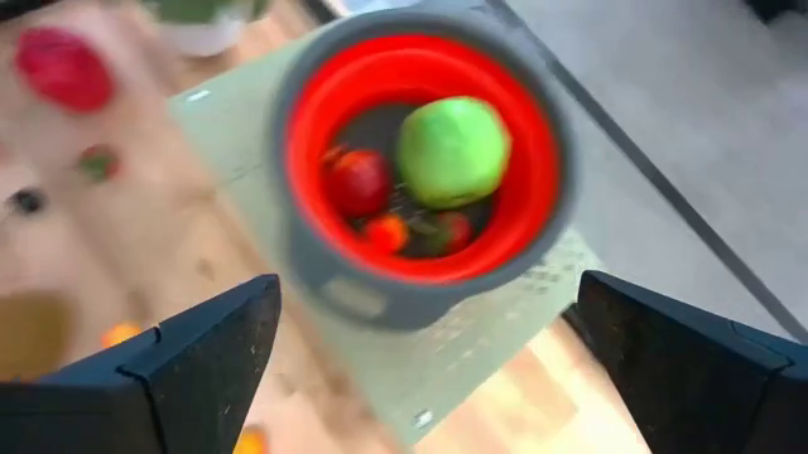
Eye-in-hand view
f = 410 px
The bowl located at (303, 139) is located 20 cm from the end effector's fingertips.
